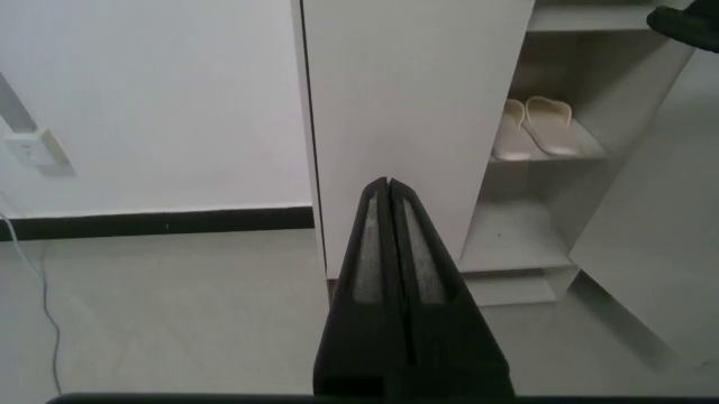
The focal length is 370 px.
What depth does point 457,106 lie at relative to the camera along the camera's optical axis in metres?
0.458

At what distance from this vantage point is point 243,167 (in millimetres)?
826

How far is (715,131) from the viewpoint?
1.500 ft

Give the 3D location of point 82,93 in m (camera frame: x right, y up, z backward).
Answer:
(-0.516, 0.212, -0.687)

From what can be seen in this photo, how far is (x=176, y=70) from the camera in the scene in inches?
26.44

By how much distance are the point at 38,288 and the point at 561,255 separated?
1.135m

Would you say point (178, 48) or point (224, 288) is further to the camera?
point (224, 288)

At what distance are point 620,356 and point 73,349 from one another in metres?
1.100

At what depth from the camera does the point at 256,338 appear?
2.458 ft

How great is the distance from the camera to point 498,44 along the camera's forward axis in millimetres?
410

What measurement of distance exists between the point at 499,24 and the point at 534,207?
0.527 m

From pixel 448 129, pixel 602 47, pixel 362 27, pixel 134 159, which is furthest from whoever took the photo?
pixel 134 159

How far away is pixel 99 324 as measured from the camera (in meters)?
0.769

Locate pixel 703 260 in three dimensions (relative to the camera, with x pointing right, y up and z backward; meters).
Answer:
(0.481, -0.076, -0.506)

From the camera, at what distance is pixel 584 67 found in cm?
66.9

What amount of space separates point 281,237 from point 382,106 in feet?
1.884

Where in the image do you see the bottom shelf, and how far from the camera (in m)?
(511, 242), 0.748 m

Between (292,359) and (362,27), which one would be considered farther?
(292,359)
